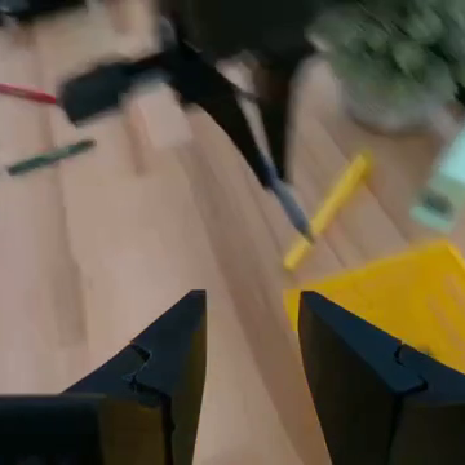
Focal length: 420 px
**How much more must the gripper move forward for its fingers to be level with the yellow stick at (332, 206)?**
23.4 centimeters

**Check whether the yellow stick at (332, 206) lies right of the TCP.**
yes

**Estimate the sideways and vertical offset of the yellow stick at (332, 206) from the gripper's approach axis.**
8.1 centimeters to the right and 4.2 centimeters down

